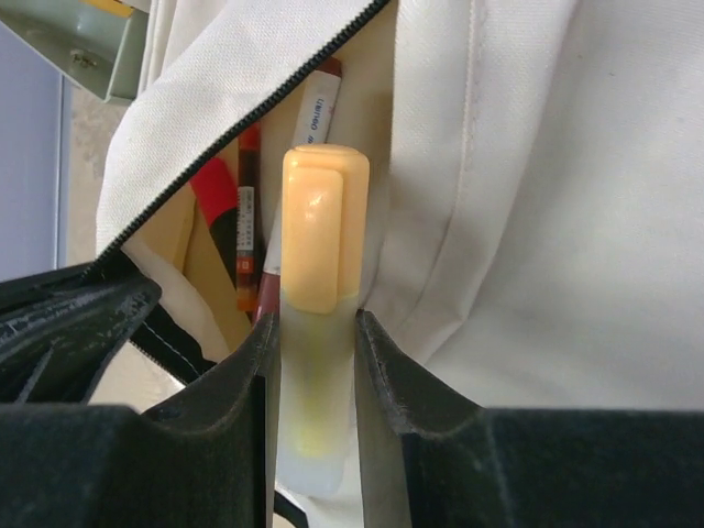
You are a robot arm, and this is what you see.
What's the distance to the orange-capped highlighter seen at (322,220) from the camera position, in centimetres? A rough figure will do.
Approx. 12 centimetres.
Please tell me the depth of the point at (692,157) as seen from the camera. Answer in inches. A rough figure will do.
Approx. 5 inches.
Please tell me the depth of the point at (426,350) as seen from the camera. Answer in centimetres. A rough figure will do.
Approx. 18 centimetres.
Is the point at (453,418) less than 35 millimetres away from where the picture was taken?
No.
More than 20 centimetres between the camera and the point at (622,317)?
No.
